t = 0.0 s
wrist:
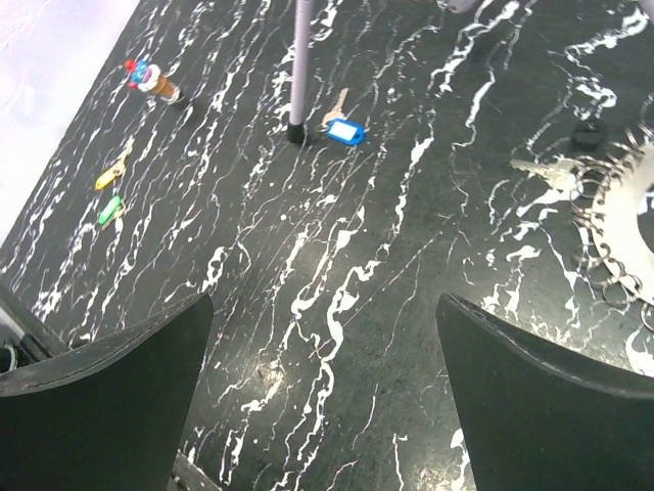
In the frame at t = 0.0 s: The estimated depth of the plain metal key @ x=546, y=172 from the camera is 313mm.
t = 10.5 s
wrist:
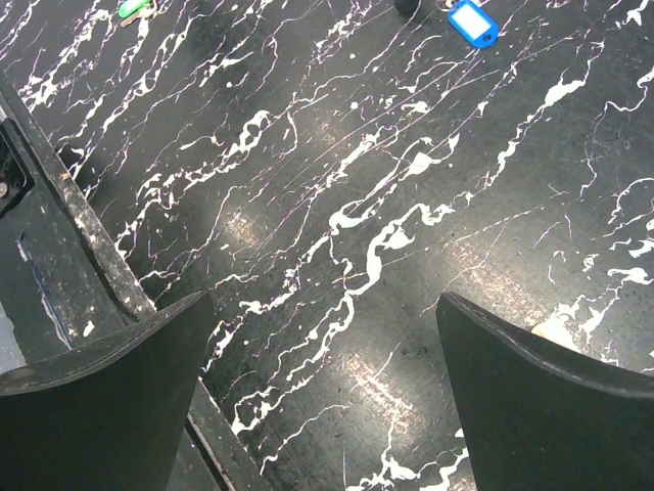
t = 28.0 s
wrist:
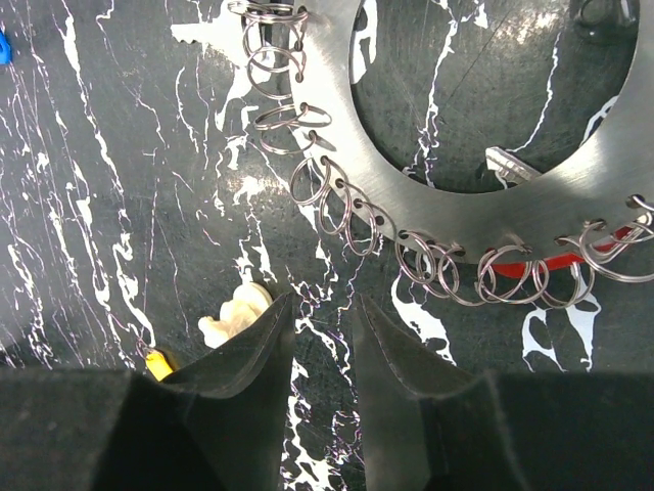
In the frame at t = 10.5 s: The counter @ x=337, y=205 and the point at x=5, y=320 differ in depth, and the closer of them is the counter @ x=337, y=205.
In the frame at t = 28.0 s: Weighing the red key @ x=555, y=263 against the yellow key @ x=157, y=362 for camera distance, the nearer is the red key.
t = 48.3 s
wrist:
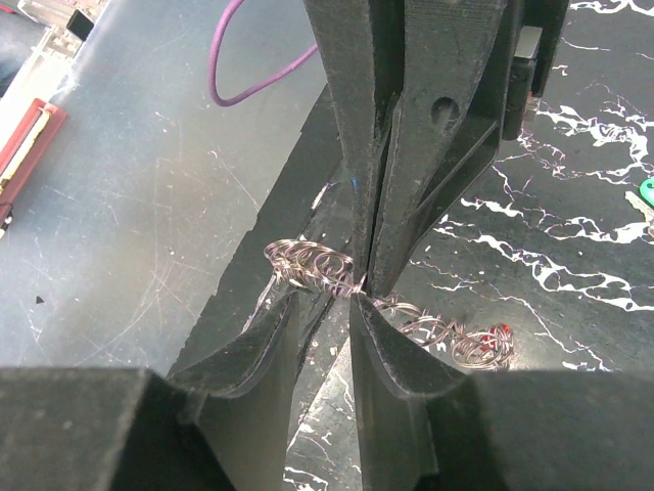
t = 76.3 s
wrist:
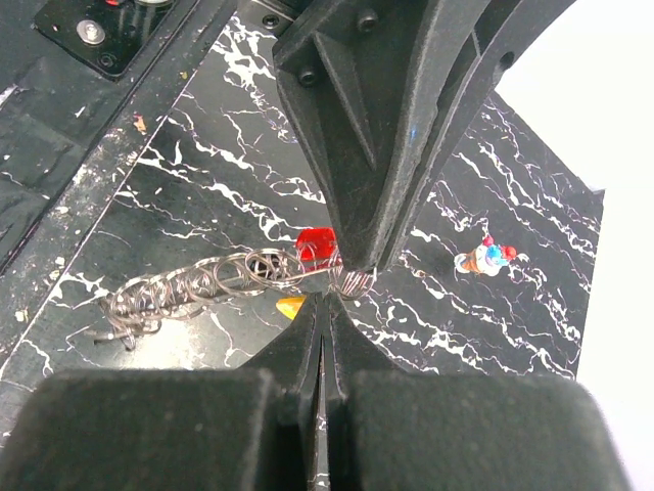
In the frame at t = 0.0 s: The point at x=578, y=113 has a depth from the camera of 318mm.
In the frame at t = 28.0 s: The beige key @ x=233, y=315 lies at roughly 207mm from the camera.
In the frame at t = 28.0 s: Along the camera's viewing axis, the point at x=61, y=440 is 29mm out.
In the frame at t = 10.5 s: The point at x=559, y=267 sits 263mm from the camera.
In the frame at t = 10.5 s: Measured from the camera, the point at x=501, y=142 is 293mm away.
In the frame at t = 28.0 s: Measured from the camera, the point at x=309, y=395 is 240mm away.
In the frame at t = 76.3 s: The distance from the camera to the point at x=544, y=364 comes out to 603mm.
